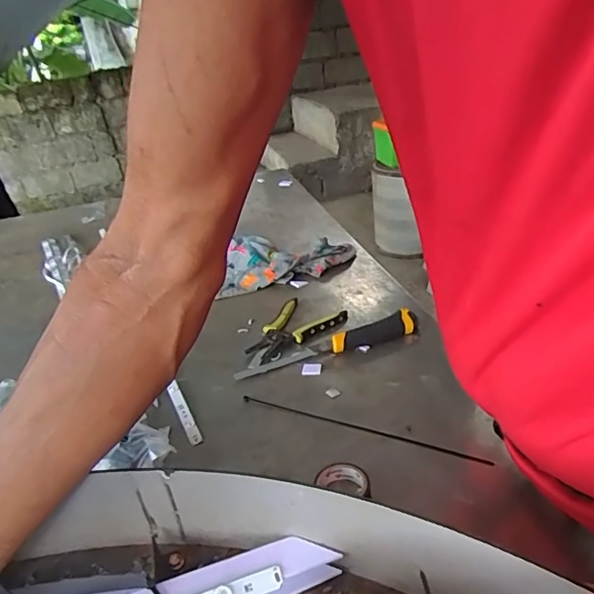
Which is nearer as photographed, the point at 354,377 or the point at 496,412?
the point at 496,412

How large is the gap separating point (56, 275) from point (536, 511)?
39.15 inches

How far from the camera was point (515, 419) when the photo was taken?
0.33 metres

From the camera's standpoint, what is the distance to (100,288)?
0.30 m

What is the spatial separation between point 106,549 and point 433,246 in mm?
324

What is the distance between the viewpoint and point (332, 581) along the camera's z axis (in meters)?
0.33

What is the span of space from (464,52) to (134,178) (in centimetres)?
17.6

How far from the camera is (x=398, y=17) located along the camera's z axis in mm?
231

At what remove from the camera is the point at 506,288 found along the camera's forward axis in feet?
0.94

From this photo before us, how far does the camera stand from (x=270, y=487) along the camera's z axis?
315mm

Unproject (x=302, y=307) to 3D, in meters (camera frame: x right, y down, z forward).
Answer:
(0.010, 0.019, 0.851)

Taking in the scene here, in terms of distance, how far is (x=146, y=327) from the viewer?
299 millimetres

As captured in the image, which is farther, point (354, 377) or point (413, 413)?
point (354, 377)

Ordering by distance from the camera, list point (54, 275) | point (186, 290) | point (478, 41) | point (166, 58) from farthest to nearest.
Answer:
1. point (54, 275)
2. point (186, 290)
3. point (166, 58)
4. point (478, 41)

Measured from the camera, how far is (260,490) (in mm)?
319

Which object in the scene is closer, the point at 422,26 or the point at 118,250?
the point at 422,26

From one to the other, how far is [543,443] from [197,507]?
0.23m

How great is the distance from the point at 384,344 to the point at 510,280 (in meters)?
0.44

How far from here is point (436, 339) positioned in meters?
0.70

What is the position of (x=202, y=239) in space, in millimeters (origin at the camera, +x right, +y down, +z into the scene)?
(-54, -32, 290)

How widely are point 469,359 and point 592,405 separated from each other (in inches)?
4.02

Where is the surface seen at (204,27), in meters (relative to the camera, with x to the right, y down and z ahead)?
(-0.042, -0.122, 0.238)

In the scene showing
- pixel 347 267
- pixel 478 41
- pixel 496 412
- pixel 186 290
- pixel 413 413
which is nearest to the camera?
pixel 478 41
